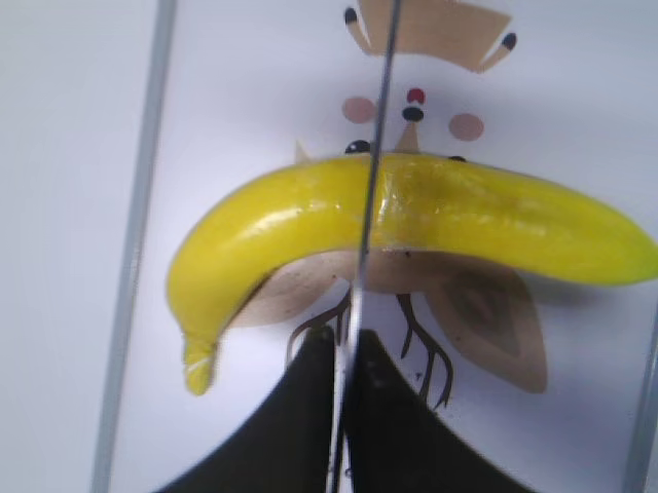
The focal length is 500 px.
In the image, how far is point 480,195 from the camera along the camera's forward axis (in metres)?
0.18

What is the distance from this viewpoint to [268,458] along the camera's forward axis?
0.223 ft

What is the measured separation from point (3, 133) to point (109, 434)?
0.14 m

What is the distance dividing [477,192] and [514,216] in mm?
15

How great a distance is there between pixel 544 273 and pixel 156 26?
186 millimetres

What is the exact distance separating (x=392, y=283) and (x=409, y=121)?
6.8 cm

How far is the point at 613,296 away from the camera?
20.4cm

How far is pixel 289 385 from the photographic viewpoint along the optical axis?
0.09m

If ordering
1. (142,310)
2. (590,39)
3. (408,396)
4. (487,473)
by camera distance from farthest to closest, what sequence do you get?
(142,310) > (590,39) > (408,396) > (487,473)

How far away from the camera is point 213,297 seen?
0.620 ft

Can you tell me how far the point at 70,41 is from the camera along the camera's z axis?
0.22 m

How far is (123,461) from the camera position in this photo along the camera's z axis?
0.23m

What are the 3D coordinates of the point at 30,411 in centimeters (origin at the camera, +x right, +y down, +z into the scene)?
(-14.0, 8.3, 23.6)

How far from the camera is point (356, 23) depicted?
210 millimetres

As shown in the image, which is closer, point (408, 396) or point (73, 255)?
point (408, 396)

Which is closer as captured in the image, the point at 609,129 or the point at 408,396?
the point at 408,396

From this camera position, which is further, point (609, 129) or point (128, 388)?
point (128, 388)

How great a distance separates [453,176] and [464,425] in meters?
0.10

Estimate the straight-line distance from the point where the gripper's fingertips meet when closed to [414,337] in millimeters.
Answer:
98

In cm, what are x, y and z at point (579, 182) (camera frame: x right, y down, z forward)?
(10.0, -2.0, 20.5)

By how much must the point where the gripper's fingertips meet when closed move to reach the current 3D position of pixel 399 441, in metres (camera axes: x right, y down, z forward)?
(0.008, -0.002, -0.047)

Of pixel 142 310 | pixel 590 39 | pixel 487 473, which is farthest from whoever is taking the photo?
pixel 142 310

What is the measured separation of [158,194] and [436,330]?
0.435ft

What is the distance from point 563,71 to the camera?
0.667 feet

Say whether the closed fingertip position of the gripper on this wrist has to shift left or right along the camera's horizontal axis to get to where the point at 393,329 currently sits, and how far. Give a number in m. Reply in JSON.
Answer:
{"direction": "right", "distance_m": 0.024}

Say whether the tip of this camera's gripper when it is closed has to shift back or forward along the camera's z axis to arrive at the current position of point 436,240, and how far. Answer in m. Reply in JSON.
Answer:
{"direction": "forward", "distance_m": 0.062}

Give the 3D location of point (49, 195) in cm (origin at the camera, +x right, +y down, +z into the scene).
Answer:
(-12.7, -1.6, 22.9)
